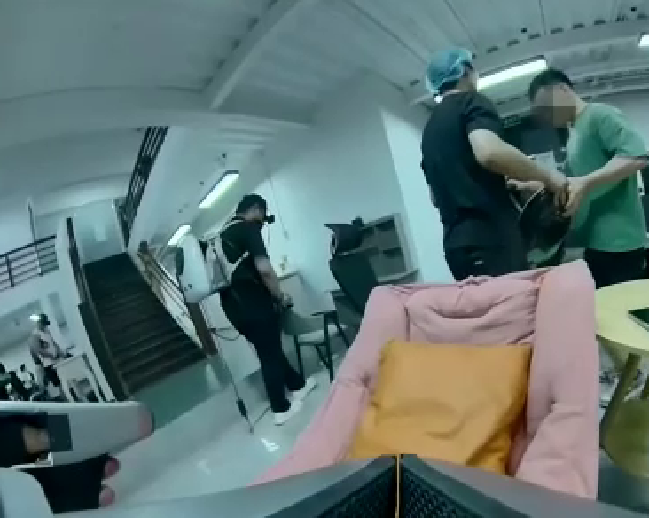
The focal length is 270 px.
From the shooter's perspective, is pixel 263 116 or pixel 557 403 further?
pixel 263 116

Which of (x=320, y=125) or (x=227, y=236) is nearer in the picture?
(x=227, y=236)

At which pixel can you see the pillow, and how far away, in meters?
(447, 396), 0.448 meters

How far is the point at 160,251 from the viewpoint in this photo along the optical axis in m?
5.840

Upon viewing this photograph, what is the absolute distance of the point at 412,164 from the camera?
2820 mm

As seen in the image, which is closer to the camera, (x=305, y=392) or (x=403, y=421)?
(x=403, y=421)

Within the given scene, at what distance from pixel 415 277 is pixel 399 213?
2.103ft

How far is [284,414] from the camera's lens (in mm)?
1813

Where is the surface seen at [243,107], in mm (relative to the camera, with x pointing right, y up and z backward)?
(-817, 1473, -2619)

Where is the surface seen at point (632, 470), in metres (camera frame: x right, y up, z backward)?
(0.762, -0.505, -0.247)

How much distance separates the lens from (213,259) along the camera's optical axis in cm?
174.4

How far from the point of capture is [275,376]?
1.857 m

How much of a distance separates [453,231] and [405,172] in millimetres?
1894

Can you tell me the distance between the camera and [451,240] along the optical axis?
3.170ft

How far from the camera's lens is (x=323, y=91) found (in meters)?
2.891

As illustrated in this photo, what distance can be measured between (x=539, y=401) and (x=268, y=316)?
167.6cm

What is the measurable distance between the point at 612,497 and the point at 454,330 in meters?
0.873

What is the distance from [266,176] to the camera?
3971 millimetres
